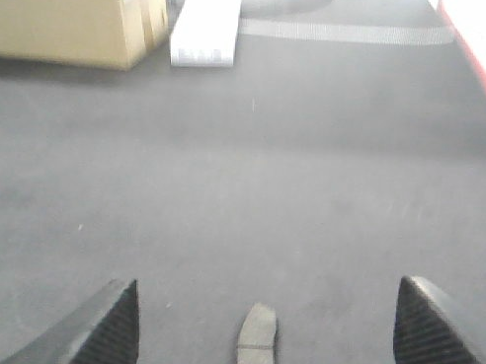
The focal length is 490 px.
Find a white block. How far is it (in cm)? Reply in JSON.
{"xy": [202, 39], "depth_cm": 107.8}
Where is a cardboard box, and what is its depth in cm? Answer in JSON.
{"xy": [102, 19], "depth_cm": 100.9}
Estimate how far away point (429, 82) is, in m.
1.030
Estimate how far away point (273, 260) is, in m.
0.564
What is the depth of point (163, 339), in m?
0.469
